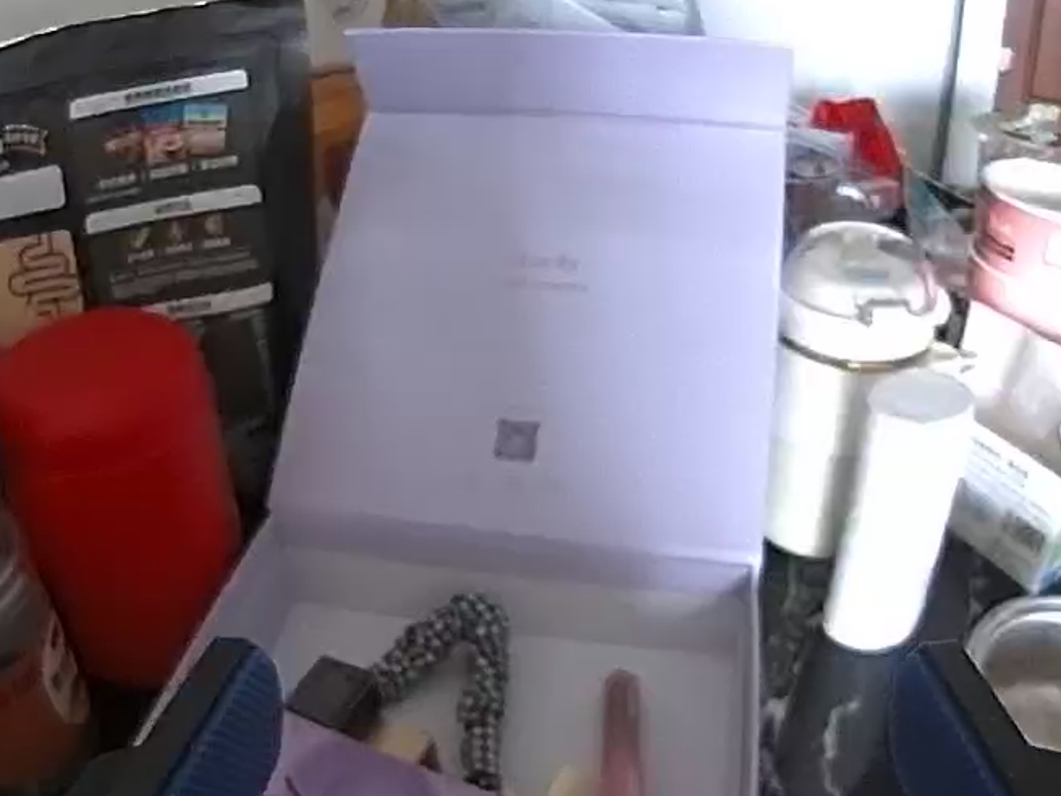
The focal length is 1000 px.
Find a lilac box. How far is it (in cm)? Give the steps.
Location: (531, 397)
Edges: (247, 552), (757, 584)
Span in pixels = sqrt((757 - 247)**2 + (584 - 552)**2) = 511 px
True span ~ 22.7 cm
Distance from the camera = focal length * true span / span in pixels = 1000 * 22.7 / 511 = 44.4 cm
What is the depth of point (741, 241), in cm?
46.7
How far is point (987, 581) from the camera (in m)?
0.489
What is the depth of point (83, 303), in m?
0.431
